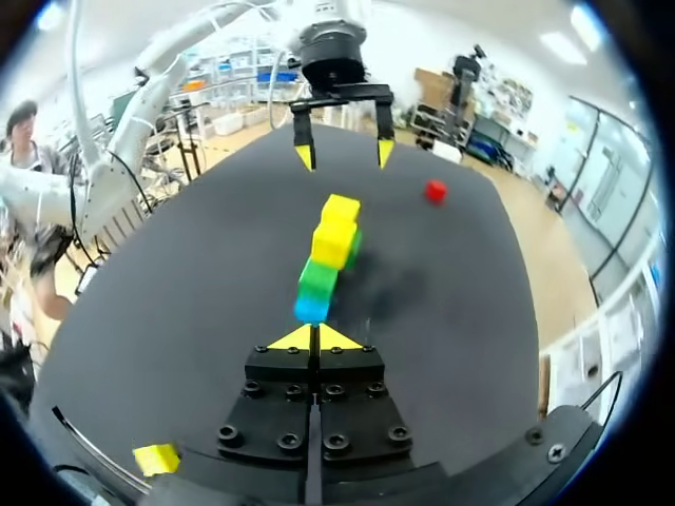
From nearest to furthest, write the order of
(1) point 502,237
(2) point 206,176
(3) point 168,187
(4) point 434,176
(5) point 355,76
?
(5) point 355,76 → (1) point 502,237 → (2) point 206,176 → (4) point 434,176 → (3) point 168,187

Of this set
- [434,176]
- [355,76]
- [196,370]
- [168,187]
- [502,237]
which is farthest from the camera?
[168,187]

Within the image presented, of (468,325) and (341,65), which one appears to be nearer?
(341,65)

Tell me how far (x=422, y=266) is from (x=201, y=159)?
253.2 cm

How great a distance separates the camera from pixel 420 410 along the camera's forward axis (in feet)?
0.51

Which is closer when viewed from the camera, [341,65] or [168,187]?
[341,65]

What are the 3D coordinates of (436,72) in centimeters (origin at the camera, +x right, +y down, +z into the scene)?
(168.8, -259.3, 224.5)

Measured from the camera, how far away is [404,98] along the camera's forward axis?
2.79 m

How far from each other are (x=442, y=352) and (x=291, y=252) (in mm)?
219

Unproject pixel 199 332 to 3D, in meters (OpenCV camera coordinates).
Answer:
(-0.131, 0.093, 0.199)

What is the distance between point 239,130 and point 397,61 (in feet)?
8.68

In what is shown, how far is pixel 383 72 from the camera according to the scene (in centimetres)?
260.3

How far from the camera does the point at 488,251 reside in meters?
0.31

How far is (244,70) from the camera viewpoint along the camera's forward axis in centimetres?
314.7

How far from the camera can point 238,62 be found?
3.02 meters

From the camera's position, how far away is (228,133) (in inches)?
106.14

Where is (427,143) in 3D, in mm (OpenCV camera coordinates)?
(1433, -1396, 2591)

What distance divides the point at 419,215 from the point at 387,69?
3562mm

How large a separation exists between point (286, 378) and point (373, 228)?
0.935ft

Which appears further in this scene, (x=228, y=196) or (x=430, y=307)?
(x=228, y=196)

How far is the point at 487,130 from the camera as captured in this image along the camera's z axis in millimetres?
2476

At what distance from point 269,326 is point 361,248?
0.511 ft

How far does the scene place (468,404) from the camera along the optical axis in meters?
0.15
